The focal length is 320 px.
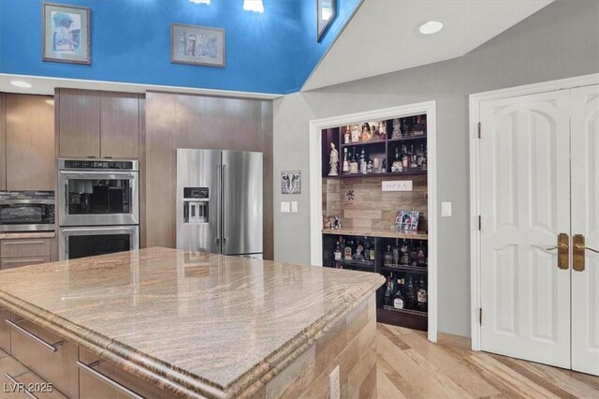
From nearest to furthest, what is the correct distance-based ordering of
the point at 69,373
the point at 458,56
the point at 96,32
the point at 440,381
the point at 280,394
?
the point at 280,394, the point at 69,373, the point at 440,381, the point at 458,56, the point at 96,32

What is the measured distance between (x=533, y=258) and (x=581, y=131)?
964 millimetres

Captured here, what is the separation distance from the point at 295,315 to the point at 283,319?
0.05 meters

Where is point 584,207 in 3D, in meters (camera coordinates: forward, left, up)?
(2.24, -1.99, -0.06)

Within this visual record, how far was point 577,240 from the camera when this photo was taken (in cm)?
226

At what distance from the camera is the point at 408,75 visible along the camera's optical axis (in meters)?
2.92

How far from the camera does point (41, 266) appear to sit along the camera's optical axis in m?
1.66

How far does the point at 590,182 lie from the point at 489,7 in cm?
138

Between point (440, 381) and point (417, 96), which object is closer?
point (440, 381)

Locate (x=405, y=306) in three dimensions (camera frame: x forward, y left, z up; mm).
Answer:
(3488, -1157, -1167)

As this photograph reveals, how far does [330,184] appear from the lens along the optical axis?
4176mm

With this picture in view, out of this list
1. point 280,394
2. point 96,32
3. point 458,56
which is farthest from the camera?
point 96,32

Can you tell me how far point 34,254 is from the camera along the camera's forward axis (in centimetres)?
339

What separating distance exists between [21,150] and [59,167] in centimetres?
82

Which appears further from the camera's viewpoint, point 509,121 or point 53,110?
point 53,110

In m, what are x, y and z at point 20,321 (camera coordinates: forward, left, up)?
(1.24, 1.08, -0.47)

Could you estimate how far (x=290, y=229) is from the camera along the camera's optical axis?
3641 millimetres

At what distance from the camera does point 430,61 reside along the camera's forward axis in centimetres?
277

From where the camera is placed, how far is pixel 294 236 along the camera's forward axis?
3617mm

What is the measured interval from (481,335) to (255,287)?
2287mm

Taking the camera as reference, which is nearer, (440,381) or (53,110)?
(440,381)

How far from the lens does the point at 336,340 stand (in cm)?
103

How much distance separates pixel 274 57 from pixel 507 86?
232cm
